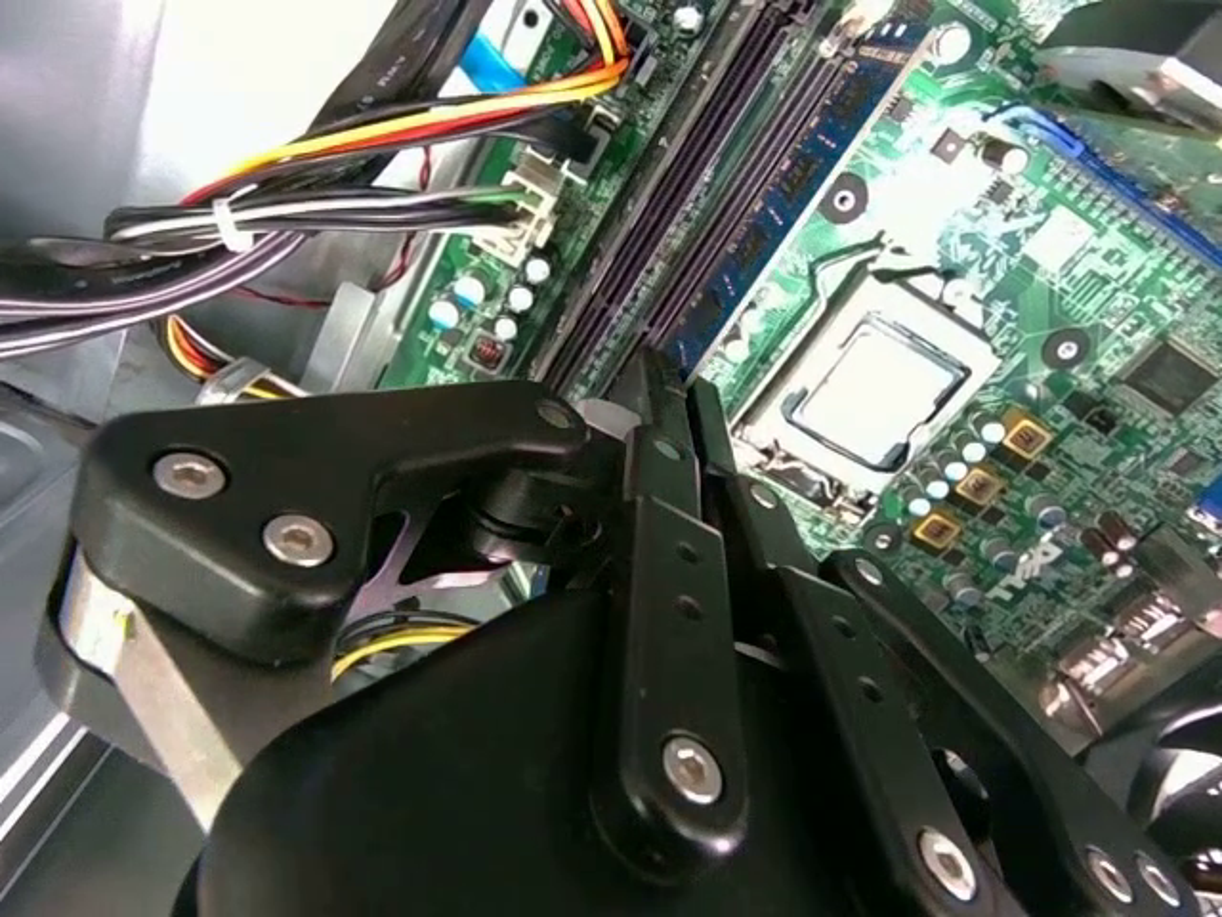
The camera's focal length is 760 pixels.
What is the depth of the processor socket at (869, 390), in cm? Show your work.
Physical size ≈ 5.6 cm
Opposite edges: (810, 467), (937, 302)
Size in the image = √((937 − 810)² + (467 − 302)²) = 208 px
Depth = focal length × physical size / size in the image = 760 × 5.6 / 208 = 20.5 cm
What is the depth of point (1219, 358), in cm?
20.0
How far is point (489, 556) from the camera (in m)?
0.11
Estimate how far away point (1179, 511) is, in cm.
22.4
